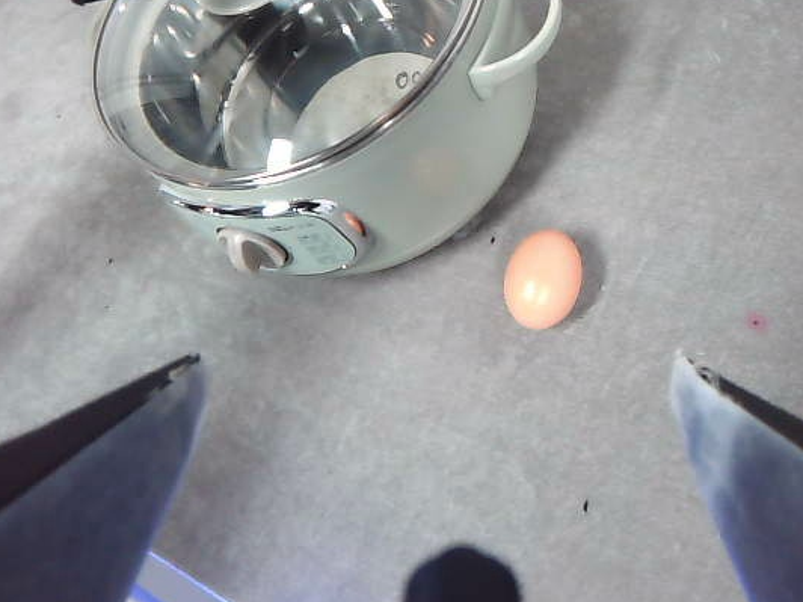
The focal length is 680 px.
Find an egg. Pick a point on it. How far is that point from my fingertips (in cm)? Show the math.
Where the fingertips would meet: at (453, 373), depth ≈ 13.4 cm
Egg: at (544, 270), depth ≈ 36.9 cm
Forward = object depth − fingertip depth = 36.9 − 13.4 = 23.5 cm
Right of the fingertips ≈ 4.9 cm
Down from the fingertips ≈ -1.0 cm
Straight-line distance = √(forward² + right² + down²) = √(23.5² + 4.9² + (-1.0)²) = 24.0 cm
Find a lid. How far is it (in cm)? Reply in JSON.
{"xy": [236, 82], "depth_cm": 46.2}
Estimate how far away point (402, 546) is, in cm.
36.9
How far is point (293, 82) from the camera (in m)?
0.48
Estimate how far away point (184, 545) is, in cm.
40.7
